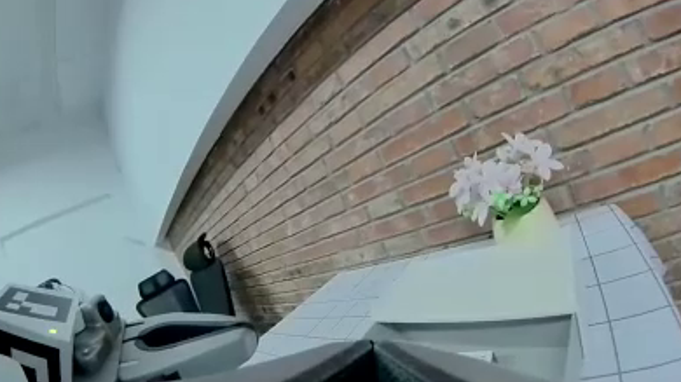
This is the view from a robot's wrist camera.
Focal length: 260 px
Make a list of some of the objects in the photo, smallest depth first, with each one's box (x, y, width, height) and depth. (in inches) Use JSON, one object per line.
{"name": "yellow flower pot", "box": [492, 199, 69, 49], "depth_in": 15.5}
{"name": "black office chair", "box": [136, 270, 67, 47], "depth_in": 79.4}

